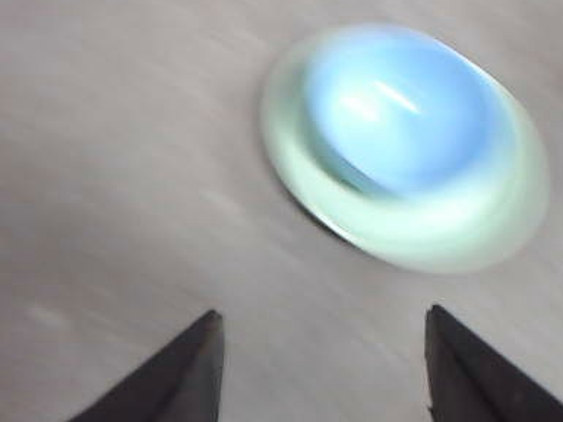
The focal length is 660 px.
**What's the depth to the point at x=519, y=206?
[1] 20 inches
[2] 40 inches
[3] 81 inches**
1

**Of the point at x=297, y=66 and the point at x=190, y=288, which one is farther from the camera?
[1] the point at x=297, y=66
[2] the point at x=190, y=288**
1

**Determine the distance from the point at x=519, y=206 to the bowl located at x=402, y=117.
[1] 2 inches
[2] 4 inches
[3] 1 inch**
2

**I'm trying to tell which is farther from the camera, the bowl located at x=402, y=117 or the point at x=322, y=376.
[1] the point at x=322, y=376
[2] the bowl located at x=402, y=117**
2

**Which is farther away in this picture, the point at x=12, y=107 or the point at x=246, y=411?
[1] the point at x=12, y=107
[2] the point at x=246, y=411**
1

